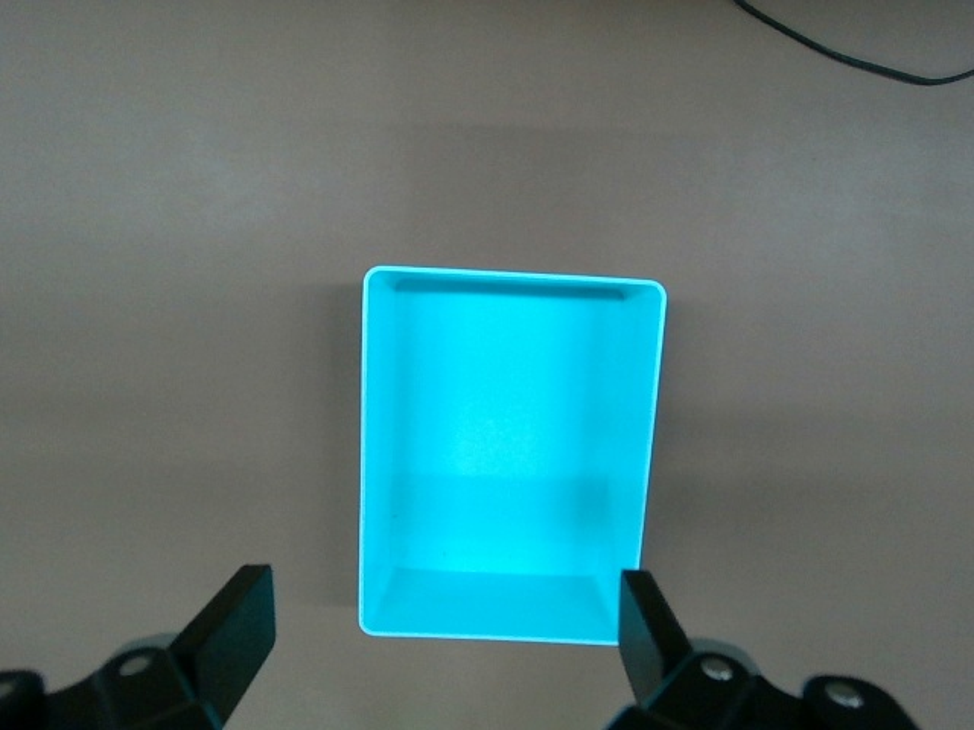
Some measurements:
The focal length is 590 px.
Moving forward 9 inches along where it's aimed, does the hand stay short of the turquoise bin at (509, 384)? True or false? true
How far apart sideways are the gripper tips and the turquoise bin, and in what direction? Best guess: 1.2 inches to the right.
